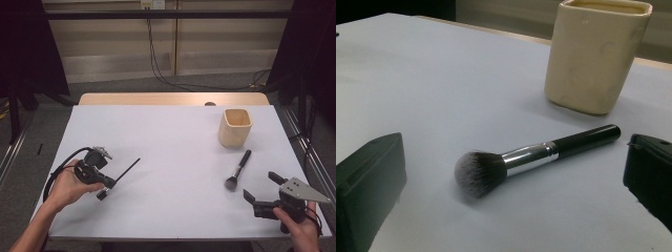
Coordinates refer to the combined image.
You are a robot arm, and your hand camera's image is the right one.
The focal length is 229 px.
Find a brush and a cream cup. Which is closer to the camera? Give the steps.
Brush: at (533, 158), depth ≈ 18.9 cm
Cream cup: at (597, 56), depth ≈ 21.9 cm
Depths: 18.9 < 21.9
Answer: brush
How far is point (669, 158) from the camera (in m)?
0.07
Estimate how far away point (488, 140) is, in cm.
22.7
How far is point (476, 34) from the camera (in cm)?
50.1
